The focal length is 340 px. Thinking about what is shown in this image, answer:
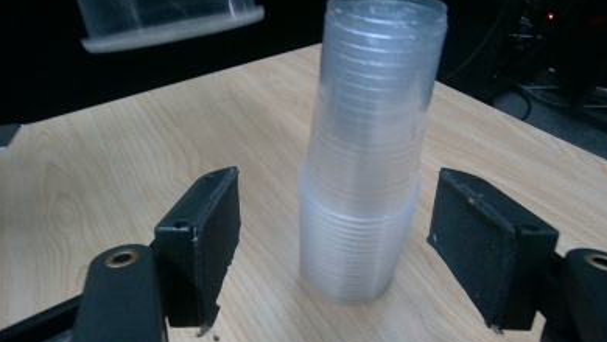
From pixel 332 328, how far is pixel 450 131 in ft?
0.901

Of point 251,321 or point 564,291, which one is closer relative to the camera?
point 564,291

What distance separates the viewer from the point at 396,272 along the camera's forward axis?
253mm

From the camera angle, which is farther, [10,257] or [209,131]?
[209,131]

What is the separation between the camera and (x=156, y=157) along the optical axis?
35.4cm

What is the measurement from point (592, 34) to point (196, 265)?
72.43 inches

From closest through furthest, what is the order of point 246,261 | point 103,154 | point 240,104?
1. point 246,261
2. point 103,154
3. point 240,104

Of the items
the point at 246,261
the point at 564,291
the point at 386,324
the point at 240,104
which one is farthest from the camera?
the point at 240,104

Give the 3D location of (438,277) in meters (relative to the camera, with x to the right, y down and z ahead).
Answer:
(0.100, 0.080, 0.250)

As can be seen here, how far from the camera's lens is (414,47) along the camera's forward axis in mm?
129

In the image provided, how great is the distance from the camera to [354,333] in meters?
0.219

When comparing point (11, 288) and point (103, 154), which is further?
point (103, 154)

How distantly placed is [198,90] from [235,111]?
0.257 feet

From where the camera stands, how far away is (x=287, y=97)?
0.452 metres

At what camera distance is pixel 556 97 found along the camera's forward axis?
1.598 m

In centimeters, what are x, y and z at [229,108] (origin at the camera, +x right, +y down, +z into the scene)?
(-9.4, -8.0, 43.1)

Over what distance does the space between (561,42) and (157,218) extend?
6.598ft

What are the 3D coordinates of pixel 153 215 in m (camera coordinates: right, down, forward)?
(-0.131, 0.039, 0.294)

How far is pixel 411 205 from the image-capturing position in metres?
0.184

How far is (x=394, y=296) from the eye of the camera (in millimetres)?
238

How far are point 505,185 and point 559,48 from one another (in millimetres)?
1779

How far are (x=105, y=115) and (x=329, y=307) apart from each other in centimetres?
35.8

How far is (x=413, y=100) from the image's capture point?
14.3 cm
